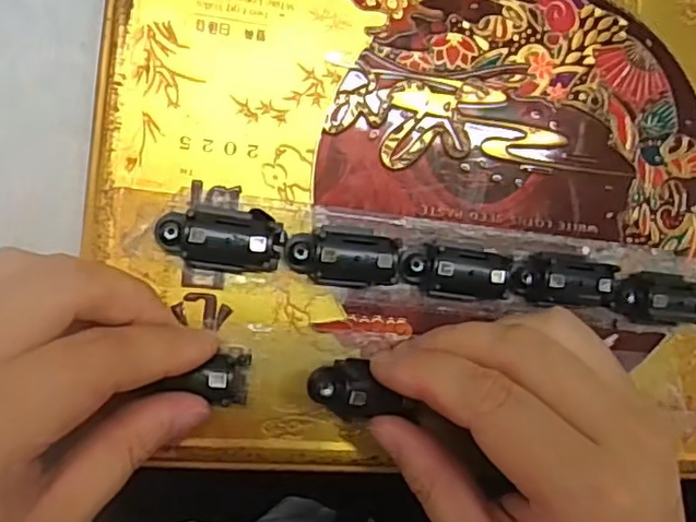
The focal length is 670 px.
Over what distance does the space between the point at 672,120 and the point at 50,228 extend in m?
0.22

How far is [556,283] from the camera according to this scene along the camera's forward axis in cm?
21.7

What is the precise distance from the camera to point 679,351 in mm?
244

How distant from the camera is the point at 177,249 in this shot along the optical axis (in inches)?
8.22

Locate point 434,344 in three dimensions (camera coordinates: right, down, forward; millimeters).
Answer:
(26, 24, 197)

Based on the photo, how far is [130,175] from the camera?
0.674 feet

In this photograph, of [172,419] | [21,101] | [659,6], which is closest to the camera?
[172,419]

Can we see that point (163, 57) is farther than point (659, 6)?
No

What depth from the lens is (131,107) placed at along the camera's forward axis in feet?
0.67

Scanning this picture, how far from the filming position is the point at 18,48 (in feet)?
0.69

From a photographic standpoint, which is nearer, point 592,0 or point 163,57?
point 163,57

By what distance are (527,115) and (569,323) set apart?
0.07 m

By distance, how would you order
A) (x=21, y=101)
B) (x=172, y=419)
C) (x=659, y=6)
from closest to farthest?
(x=172, y=419) < (x=21, y=101) < (x=659, y=6)

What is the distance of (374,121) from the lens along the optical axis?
21.7 cm

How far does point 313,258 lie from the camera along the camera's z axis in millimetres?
206

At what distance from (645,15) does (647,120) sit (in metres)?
0.04

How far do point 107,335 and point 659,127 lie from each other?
0.20 metres

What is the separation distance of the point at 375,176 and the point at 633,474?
114mm

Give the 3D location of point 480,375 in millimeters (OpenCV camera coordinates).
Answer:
(35, 30, 179)

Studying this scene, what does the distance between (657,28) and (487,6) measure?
2.58 inches

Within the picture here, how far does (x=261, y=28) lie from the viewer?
21.0cm

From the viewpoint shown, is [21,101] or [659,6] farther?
[659,6]

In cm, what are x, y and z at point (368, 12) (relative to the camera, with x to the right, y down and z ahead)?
(0.7, -8.1, 21.5)
